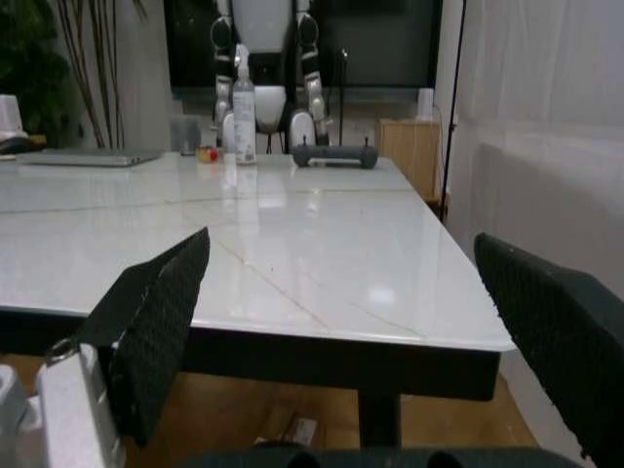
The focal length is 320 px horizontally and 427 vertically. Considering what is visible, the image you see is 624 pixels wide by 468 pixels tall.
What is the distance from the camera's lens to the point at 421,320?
9.68 inches

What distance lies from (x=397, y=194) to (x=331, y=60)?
74.56 inches

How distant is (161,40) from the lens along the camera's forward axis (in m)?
2.512

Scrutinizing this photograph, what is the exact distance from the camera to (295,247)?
14.30 inches

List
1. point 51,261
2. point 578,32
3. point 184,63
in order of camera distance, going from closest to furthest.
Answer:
point 51,261, point 578,32, point 184,63

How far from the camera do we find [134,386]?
0.072 meters

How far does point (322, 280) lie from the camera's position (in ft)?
0.984

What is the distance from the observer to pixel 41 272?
30.6cm

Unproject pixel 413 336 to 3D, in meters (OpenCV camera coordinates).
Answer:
(0.077, 0.057, 0.229)

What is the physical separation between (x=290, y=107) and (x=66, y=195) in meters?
0.718

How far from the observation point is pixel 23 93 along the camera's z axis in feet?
7.662

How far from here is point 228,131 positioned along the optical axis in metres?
1.039

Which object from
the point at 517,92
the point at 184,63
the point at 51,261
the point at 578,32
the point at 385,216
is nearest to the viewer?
the point at 51,261

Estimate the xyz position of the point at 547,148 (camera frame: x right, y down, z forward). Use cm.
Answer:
(78.2, -20.3, 102.4)

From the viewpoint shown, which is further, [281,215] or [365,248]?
[281,215]

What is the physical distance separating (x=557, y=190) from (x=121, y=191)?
1.194m

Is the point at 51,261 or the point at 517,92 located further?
the point at 517,92

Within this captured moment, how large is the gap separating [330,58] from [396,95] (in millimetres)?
511

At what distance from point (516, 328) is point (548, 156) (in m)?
1.187

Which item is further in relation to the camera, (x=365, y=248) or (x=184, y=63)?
(x=184, y=63)

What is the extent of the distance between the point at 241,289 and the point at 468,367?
0.189m

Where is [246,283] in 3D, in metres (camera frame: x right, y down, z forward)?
(-0.058, 0.036, 0.293)

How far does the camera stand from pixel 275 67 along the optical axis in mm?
1060
